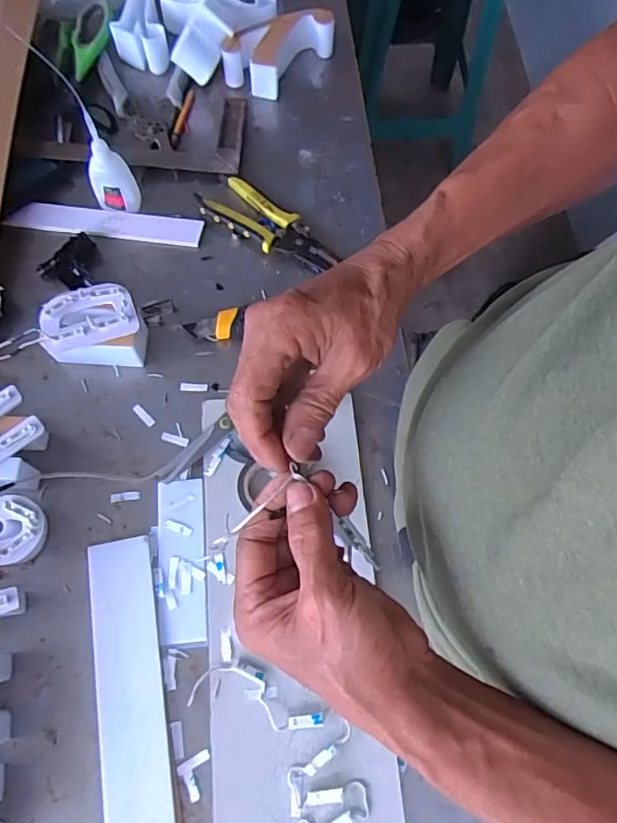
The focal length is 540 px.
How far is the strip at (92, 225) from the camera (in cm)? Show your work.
Opposite edges: (13, 214), (202, 235)
True size ≈ 19.9 cm
Size in the image = sqrt((202 - 13)^2 + (235 - 214)^2) = 190 px
Distance from the camera = focal length * true size / size in the image = 540 * 19.9 / 190 = 56.6 cm
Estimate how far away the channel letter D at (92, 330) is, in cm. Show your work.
Opposite edges: (39, 327), (146, 327)
True size ≈ 9.9 cm
Size in the image = 146 - 39 = 107 px
Distance from the camera = focal length * true size / size in the image = 540 * 9.9 / 107 = 50.0 cm
